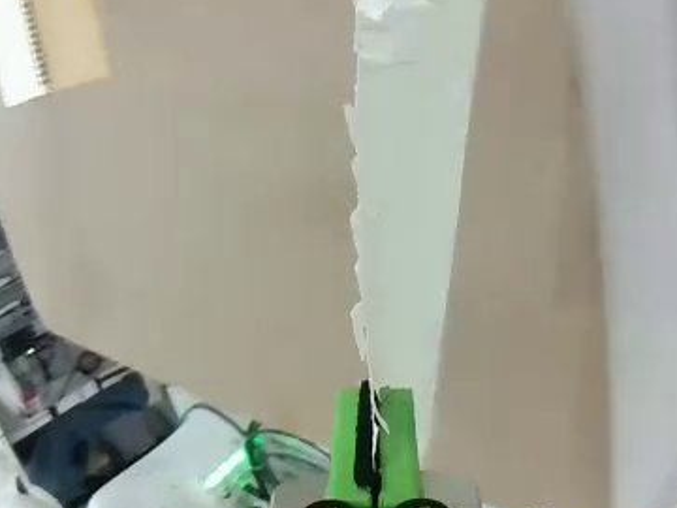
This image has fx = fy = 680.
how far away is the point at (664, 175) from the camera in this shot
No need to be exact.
11 inches
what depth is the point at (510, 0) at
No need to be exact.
11 inches
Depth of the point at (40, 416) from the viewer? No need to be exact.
103 inches
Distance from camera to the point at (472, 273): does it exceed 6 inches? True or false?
true
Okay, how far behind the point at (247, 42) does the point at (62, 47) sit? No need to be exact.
7 inches
